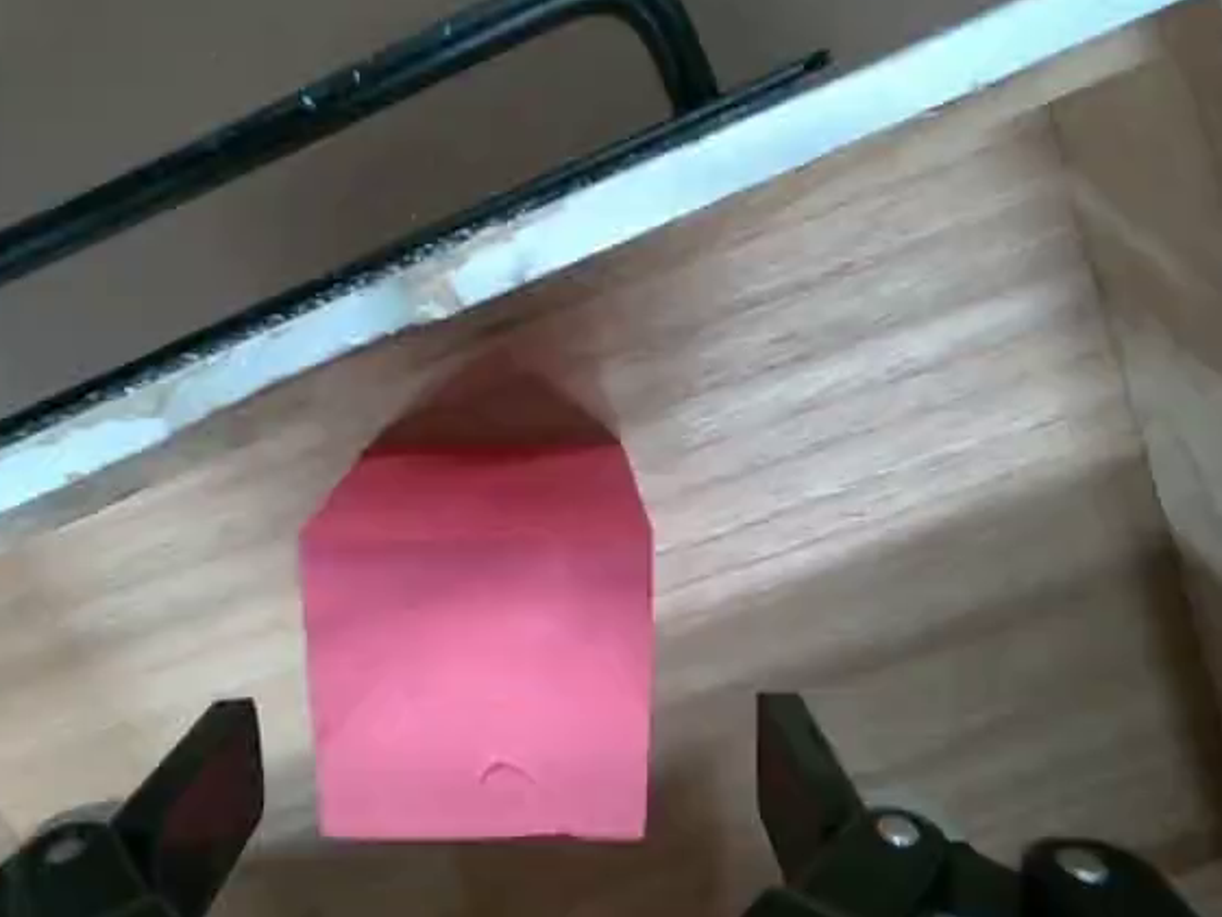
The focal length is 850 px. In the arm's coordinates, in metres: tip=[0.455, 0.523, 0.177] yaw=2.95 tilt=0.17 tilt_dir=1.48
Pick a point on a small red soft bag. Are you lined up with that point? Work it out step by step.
Small red soft bag: pixel (482, 643)
Where the gripper would land: (516, 699)
Offset right in the picture ≈ -0.006 m
Offset up in the picture ≈ 0.018 m
Picture right, in the arm's axes = (cos(yaw), sin(yaw)) = (cos(2.95), sin(2.95)) = (-0.982, 0.190)
Picture up, in the arm's axes = (-sin(yaw), cos(yaw)) = (-0.190, -0.982)
Move = offset right × picture right + offset up × picture up = -0.006 × (-0.982, 0.190) + 0.018 × (-0.190, -0.982) = (0.002, -0.019) m
Goal = tip + move = (0.455, 0.523) + (0.002, -0.019) = (0.457, 0.504) m
Distance to move = √(0.002² + (-0.019)²) = 0.019 m
Lined up (within 0.02 m)? 0.019 < 0.02, so yes
